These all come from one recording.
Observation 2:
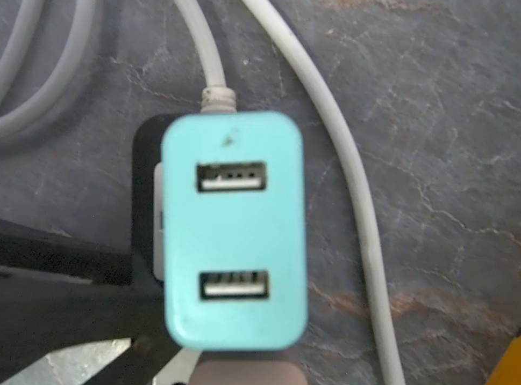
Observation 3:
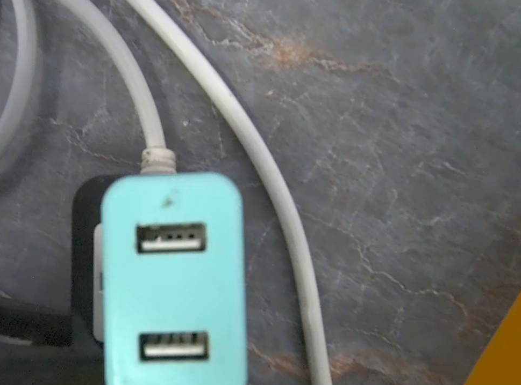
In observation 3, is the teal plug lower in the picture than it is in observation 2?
Yes
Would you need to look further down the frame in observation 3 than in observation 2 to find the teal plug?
Yes
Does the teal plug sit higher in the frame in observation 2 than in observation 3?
Yes
